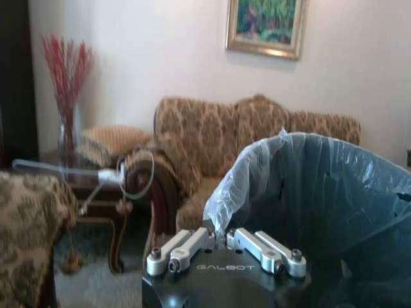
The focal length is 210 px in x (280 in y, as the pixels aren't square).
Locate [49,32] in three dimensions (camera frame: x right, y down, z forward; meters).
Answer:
(-1.459, -0.835, 1.902)

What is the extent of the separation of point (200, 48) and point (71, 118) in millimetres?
1310

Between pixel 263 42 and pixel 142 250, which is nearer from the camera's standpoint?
pixel 142 250

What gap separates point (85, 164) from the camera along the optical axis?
1577 mm

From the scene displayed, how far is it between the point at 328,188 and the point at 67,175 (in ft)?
5.197

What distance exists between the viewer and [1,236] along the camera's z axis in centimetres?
69.0

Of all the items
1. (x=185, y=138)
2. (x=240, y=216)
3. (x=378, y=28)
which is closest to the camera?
(x=240, y=216)

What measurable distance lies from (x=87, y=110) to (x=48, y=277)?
156.4 centimetres

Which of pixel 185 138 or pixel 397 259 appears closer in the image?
pixel 397 259

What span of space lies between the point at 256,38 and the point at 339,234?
7.067 feet

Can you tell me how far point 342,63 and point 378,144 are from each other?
89.4 cm

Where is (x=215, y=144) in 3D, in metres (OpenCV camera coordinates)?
(0.058, -0.070, 1.901)

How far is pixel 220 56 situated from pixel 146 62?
747mm

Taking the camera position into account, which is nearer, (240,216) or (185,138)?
(240,216)

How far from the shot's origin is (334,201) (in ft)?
0.856

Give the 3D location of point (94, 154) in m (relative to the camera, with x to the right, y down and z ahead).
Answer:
(-0.887, 0.001, 1.621)

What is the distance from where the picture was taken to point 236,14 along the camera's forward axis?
2.085 m

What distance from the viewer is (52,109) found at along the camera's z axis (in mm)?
1987

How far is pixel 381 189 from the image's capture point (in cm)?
23.0

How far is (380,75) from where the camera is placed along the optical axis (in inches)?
94.63

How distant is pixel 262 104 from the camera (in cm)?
203.8

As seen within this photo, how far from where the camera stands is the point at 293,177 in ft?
0.852

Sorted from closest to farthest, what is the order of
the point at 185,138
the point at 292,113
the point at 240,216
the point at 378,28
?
the point at 240,216 → the point at 185,138 → the point at 292,113 → the point at 378,28
